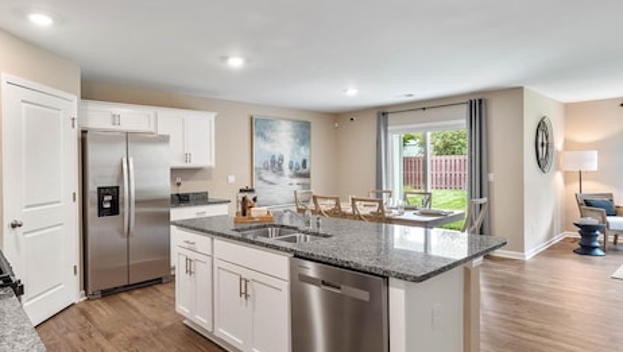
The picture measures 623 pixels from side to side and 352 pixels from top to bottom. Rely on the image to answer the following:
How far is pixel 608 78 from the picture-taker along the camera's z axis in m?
5.45

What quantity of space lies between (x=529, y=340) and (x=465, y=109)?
13.1ft

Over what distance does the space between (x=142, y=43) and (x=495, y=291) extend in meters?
4.23

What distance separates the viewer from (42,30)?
3.03 metres

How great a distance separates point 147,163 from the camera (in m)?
4.44

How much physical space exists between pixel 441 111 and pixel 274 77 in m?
3.10

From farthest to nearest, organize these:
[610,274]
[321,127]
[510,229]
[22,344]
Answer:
[321,127] > [510,229] > [610,274] > [22,344]

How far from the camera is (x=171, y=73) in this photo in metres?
4.44

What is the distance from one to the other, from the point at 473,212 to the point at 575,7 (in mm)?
2598

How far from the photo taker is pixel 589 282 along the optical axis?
4.67m

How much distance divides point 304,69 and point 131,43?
5.89ft

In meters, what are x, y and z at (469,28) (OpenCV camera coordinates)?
(1.24, -1.15, 3.36)

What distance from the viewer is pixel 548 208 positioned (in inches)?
263

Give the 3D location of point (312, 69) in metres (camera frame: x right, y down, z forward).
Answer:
(-0.01, -1.15, 4.47)

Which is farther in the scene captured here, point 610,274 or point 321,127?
point 321,127

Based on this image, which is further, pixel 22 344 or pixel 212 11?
pixel 212 11

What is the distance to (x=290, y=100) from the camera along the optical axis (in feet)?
21.0

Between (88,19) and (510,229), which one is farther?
(510,229)

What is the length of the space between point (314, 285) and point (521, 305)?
2771mm

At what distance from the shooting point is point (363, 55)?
159 inches

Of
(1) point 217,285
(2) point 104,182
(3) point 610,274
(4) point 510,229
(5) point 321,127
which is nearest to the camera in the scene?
(1) point 217,285

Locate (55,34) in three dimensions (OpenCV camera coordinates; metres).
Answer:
(-2.04, -1.13, 3.13)

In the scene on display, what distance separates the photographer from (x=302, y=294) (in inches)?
83.6
